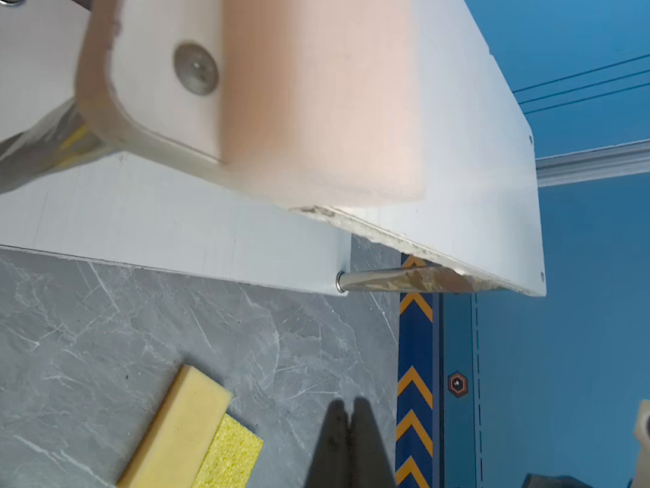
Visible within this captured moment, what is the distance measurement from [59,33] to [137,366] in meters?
0.30

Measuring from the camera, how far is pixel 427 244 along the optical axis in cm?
20.6

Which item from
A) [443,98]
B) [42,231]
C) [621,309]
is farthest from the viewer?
[621,309]

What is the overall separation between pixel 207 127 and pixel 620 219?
2.842 ft

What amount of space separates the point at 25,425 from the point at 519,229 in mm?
464

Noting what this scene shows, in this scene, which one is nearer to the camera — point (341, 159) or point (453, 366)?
point (341, 159)

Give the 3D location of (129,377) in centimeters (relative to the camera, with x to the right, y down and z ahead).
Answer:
(-19.7, 12.3, 43.8)

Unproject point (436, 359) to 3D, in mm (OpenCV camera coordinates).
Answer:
(247, 231, 901)

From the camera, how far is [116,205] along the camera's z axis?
1.199 ft

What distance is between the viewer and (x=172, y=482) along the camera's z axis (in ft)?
1.48

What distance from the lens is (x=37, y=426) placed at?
377 mm

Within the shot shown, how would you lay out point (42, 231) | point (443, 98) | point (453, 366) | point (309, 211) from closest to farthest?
1. point (309, 211)
2. point (443, 98)
3. point (42, 231)
4. point (453, 366)

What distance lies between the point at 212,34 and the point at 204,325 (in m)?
0.45

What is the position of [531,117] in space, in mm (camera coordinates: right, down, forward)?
(370, -213, 672)

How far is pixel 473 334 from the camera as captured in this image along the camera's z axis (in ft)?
2.84

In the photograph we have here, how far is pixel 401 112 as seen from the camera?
128mm

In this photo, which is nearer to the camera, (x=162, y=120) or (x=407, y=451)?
(x=162, y=120)

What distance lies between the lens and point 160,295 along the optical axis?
46.7cm

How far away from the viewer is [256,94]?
0.10 metres

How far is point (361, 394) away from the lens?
76.0cm

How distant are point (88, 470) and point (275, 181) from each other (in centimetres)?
42.1

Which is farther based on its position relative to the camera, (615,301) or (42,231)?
(615,301)

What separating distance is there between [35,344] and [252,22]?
385mm
